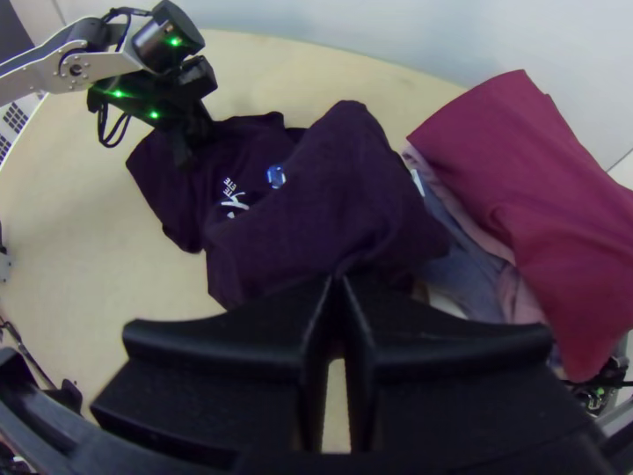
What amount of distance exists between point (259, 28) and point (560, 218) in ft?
2.167

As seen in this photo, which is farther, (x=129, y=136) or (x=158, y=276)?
(x=129, y=136)

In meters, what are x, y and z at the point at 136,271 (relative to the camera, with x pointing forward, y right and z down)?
(0.365, -0.249, 0.053)

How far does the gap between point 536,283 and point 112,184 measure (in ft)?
1.851

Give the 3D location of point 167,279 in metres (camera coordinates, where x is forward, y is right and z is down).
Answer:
(0.361, -0.195, 0.059)

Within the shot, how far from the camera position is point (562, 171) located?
0.599 feet

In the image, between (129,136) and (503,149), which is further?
(129,136)

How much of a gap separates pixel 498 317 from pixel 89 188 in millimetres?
614

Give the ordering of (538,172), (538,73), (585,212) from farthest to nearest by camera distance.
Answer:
(538,73), (538,172), (585,212)

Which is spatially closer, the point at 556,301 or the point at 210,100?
the point at 556,301

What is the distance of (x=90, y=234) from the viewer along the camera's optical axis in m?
0.384

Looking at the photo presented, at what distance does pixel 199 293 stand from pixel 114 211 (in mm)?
202

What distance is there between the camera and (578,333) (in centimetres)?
15.9

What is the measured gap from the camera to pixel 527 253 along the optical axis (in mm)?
187

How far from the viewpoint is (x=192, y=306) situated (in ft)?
1.147

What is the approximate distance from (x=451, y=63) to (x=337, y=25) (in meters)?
0.240

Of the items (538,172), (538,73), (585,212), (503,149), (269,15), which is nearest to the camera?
(585,212)

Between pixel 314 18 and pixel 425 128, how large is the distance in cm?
39.6

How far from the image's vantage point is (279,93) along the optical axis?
45.2 centimetres

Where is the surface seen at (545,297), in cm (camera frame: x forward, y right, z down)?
(18.1, 17.3, 5.3)

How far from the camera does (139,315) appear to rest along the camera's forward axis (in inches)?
13.61

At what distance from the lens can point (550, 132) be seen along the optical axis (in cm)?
20.0

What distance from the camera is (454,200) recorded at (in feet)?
0.925
